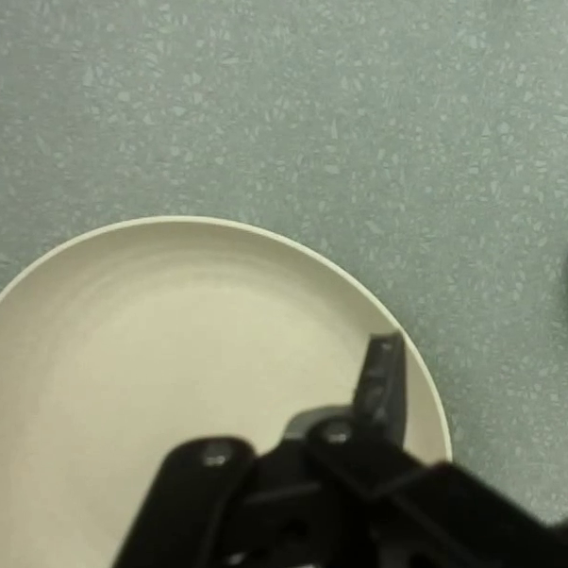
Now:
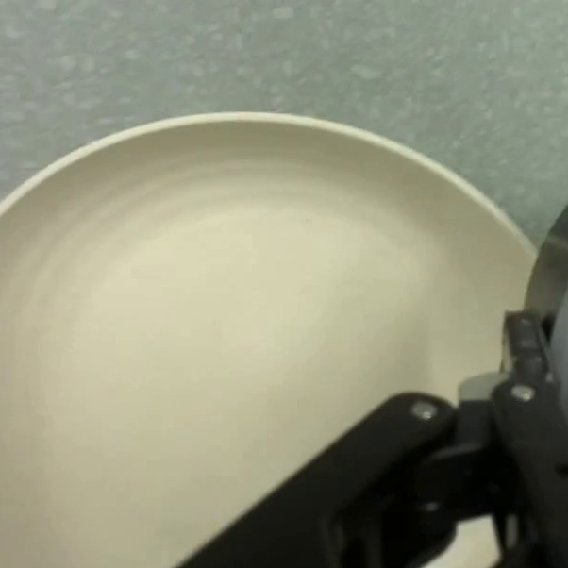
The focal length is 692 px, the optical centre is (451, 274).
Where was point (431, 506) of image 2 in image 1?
on the gripper
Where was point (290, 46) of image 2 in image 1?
[328, 192]
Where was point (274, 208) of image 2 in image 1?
[273, 298]
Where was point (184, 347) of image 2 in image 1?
[170, 373]
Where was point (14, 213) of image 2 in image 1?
[94, 241]
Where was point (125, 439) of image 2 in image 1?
[101, 424]
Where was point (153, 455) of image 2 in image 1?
[115, 444]
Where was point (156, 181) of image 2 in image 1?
[198, 251]
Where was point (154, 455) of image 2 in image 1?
[116, 445]
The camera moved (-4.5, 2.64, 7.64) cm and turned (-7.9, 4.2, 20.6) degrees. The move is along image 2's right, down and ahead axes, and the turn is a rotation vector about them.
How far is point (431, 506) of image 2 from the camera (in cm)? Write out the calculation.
Match in image 1: it moves with the camera, so can't triangulate
Estimated depth: about 12.0 cm
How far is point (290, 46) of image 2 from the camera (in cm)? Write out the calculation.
Match in image 1: (328, 192)
Lens distortion: small
Corrected for the turn = (328, 192) rotated by (7.9, -4.2, -20.6) degrees = (233, 153)
Shift in y = 153 - 46 = 107 px
Pixels from centre = 153 - 274 = -121 px
Depth = (focal length * move down - pixels from centre * move ahead) / shift = (692 * 2.64 - (-121) * 7.64) / 107 = (1826.88 - (-924.44)) / 107 = 2751.32 / 107 = 25.7 cm
